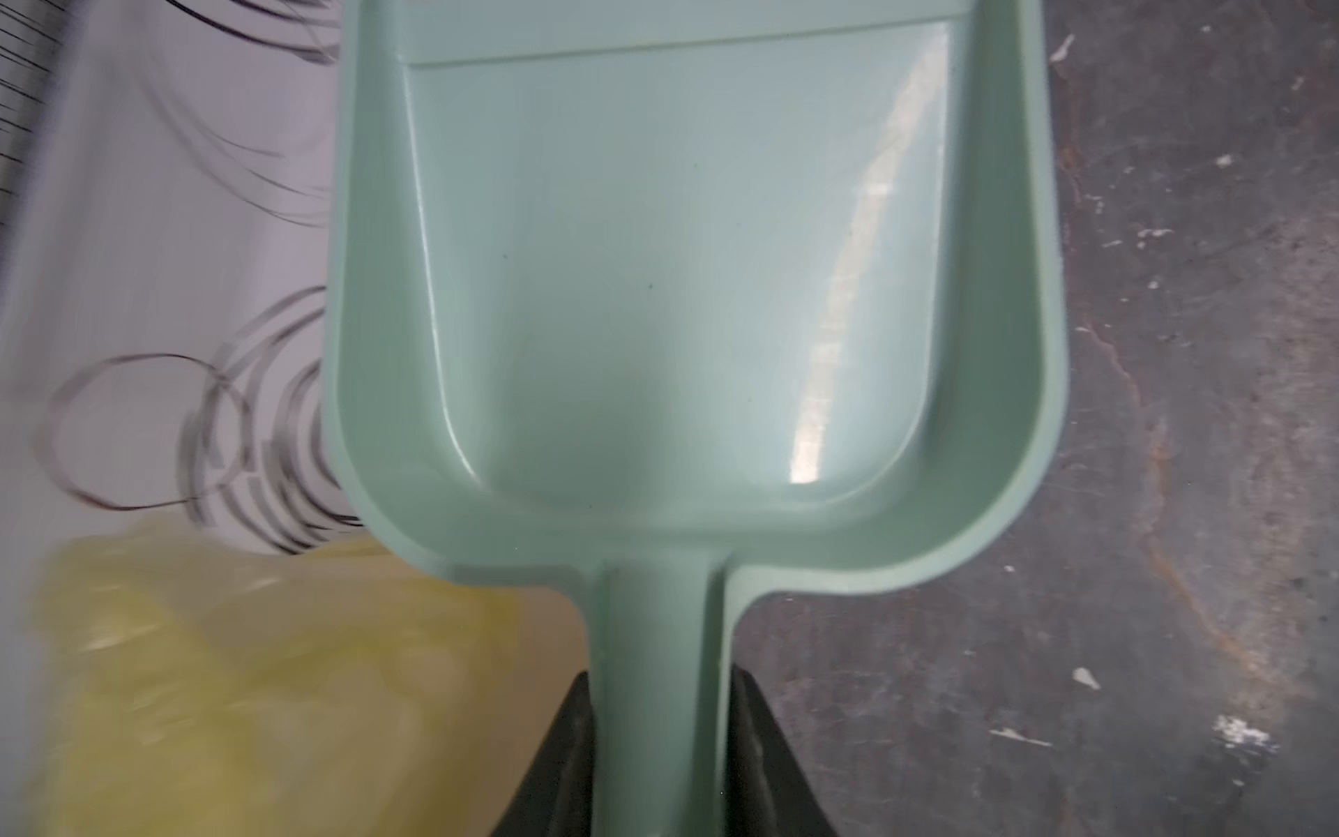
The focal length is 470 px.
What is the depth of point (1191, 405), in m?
0.232
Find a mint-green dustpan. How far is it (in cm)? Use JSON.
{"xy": [694, 358], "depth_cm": 11.6}
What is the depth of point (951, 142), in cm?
10.7
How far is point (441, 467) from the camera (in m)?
0.117
